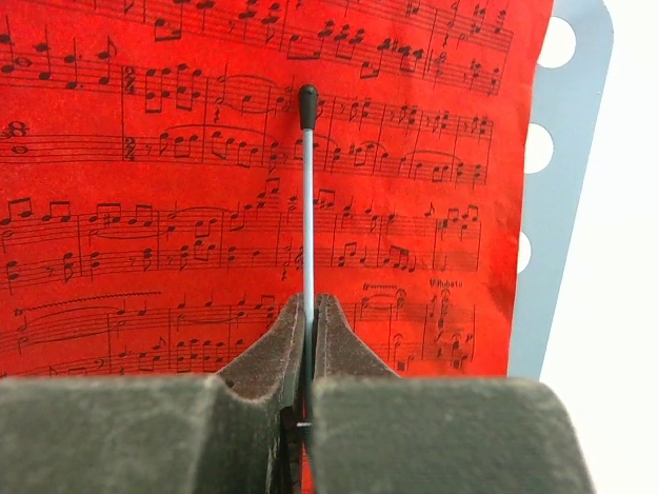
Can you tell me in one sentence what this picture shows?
A gripper with two grey fingers is in front of a red sheet printed with black musical notes, with a thin pale rod with a black tip running up the middle and a blue-grey strip with holes at the right.

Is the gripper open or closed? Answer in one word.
Closed

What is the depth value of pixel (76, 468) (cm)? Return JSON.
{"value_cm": 3.0}

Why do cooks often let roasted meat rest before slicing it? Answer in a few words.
So it keeps its juices

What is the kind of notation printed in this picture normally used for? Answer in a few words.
Writing down music to play

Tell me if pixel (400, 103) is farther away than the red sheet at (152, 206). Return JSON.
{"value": true}

